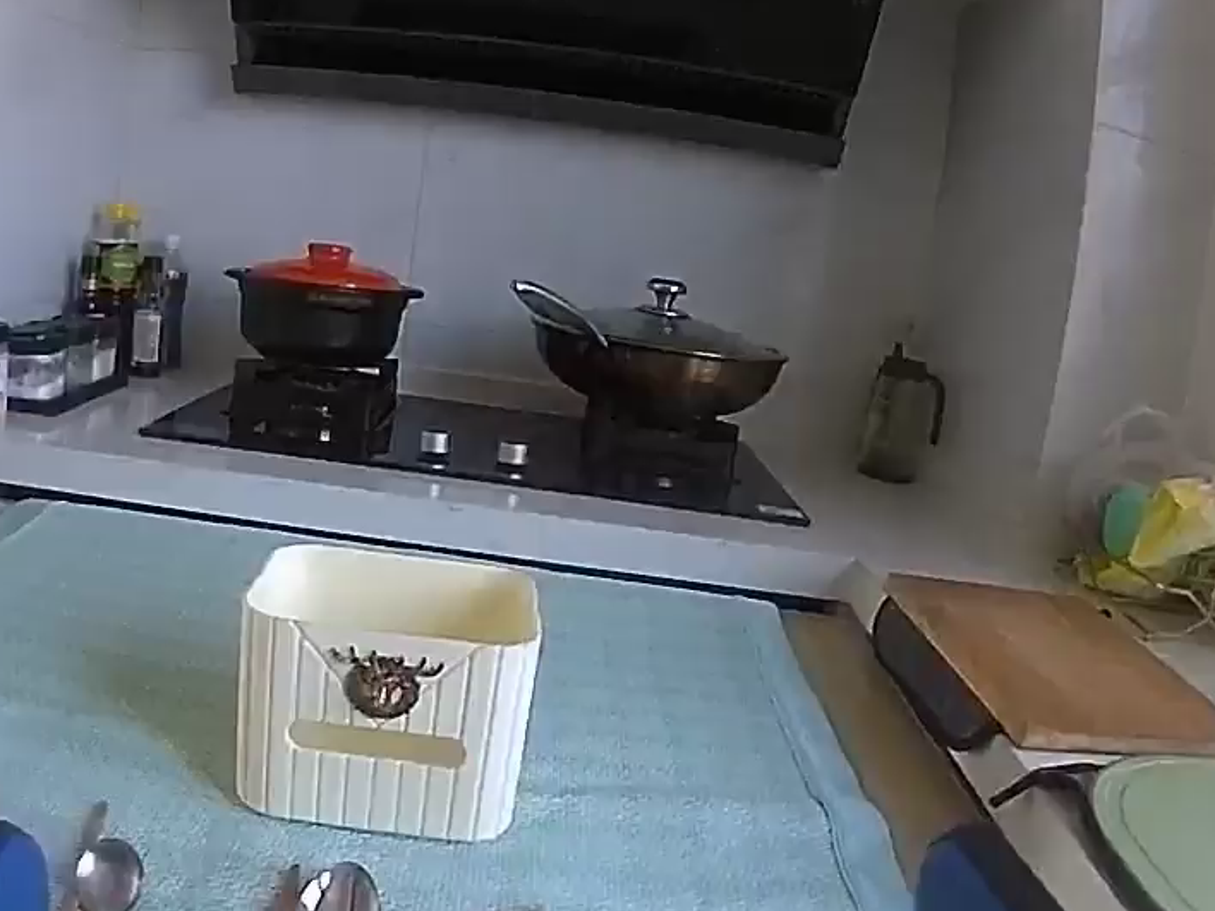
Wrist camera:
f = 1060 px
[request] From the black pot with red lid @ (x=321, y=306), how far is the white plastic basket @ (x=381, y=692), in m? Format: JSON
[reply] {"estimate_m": 0.774}
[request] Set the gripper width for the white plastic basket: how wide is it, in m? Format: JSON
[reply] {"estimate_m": 0.156}
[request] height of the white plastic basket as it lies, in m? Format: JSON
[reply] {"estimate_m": 0.121}
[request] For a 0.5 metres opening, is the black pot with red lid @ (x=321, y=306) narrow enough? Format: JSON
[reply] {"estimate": true}
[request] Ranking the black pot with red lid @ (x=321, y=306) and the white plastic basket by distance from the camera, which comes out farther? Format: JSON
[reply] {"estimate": "black pot with red lid"}
